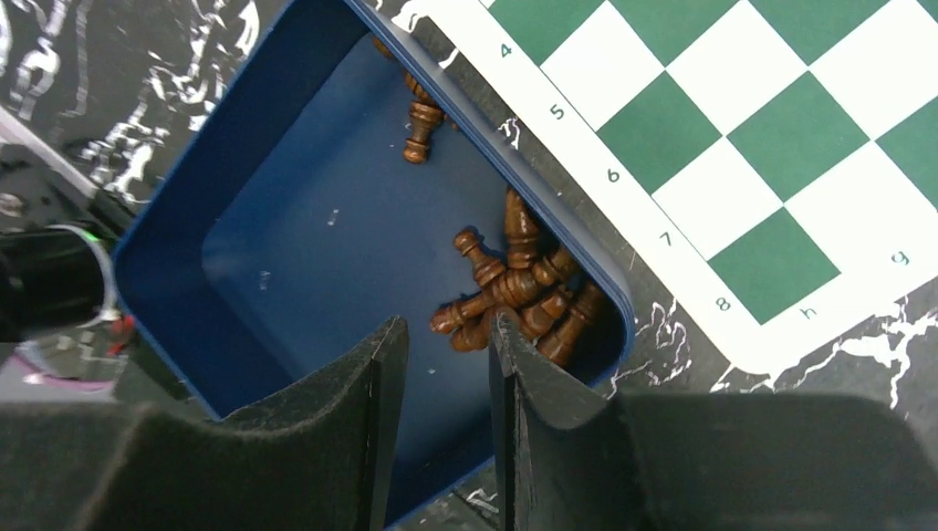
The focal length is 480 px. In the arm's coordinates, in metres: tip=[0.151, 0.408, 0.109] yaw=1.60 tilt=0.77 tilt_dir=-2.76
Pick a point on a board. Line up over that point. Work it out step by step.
Board: pixel (731, 115)
Where the gripper would land: (501, 284)
Gap right in the picture ≈ 0.092 m
Gap up in the picture ≈ 0.072 m
Picture right, in the arm's axes = (cos(yaw), sin(yaw)) = (cos(1.60), sin(1.60)) = (-0.029, 1.000)
Picture up, in the arm's axes = (-sin(yaw), cos(yaw)) = (-1.000, -0.029)
Move = gap right · picture right + gap up · picture up = 0.092 · (-0.029, 1.000) + 0.072 · (-1.000, -0.029) = (-0.075, 0.090) m
Target = tip + move = (0.151, 0.408) + (-0.075, 0.090) = (0.076, 0.498) m
Distance to move = √((-0.075)² + 0.090²) = 0.117 m
Lined up to begin with (within 0.02 m)? 0.117 ≥ 0.02, so no
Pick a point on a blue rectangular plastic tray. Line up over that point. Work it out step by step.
Blue rectangular plastic tray: pixel (284, 248)
Where the gripper would land: (501, 284)
Gap right in the picture ≈ -0.127 m
Gap up in the picture ≈ 0.012 m
Picture right, in the arm's axes = (cos(yaw), sin(yaw)) = (cos(1.60), sin(1.60)) = (-0.029, 1.000)
Picture up, in the arm's axes = (-sin(yaw), cos(yaw)) = (-1.000, -0.029)
Move = gap right · picture right + gap up · picture up = -0.127 · (-0.029, 1.000) + 0.012 · (-1.000, -0.029) = (-0.008, -0.127) m
Target = tip + move = (0.151, 0.408) + (-0.008, -0.127) = (0.143, 0.281) m
Distance to move = √((-0.008)² + (-0.127)²) = 0.127 m
Lined up to begin with (within 0.02 m)? 0.127 ≥ 0.02, so no
